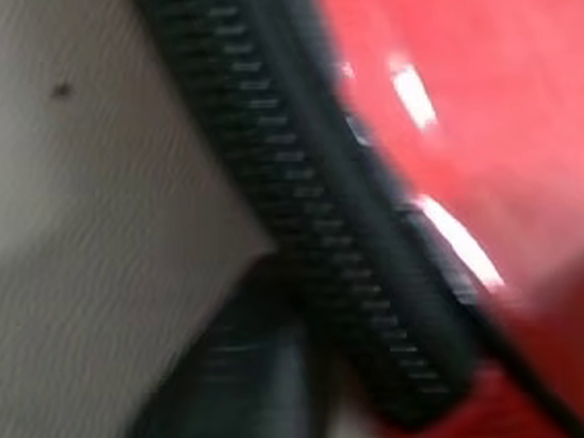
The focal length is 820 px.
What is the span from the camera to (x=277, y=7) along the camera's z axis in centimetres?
7.4

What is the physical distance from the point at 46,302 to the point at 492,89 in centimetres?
5.8

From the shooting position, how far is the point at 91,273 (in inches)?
3.50

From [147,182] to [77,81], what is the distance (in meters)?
0.01

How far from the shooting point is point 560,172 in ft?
0.35

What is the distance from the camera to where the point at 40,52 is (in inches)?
3.57

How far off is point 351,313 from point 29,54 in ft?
0.15

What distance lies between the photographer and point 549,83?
0.363 feet

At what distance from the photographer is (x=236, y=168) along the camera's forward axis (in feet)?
0.26

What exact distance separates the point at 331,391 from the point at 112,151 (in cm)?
3.5

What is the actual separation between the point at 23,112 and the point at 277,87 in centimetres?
3.1

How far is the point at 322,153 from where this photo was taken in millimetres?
73

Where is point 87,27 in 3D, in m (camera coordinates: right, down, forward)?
(-0.022, -0.021, 0.093)

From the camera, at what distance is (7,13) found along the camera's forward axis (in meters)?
0.09

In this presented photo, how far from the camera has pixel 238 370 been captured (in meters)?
0.07

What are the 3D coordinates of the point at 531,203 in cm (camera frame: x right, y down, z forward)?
(3.0, -0.2, 10.0)

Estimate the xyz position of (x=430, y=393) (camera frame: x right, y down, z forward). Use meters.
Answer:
(0.013, 0.017, 0.077)
